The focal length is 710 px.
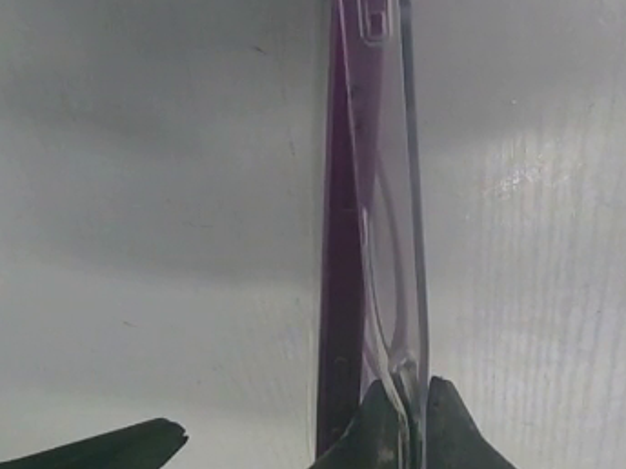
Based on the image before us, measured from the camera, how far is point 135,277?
0.793ft

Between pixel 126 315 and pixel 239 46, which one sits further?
pixel 126 315

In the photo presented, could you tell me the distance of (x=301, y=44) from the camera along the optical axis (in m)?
0.190

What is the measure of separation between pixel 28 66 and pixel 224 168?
58 mm

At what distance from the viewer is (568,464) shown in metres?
0.240

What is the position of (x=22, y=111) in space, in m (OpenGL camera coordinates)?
(-0.082, 0.034, -0.221)

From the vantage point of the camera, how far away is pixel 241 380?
255 mm

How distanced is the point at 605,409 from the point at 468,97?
0.384ft

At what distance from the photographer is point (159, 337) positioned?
0.253m

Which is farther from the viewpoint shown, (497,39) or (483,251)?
(483,251)

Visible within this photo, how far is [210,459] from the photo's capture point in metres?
0.280

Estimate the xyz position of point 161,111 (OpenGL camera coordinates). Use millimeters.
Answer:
(-41, 34, -210)

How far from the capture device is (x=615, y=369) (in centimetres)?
21.5

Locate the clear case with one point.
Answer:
(413,300)

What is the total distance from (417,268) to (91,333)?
0.119 meters

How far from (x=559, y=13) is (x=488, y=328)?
0.097m

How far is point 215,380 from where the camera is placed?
258 millimetres
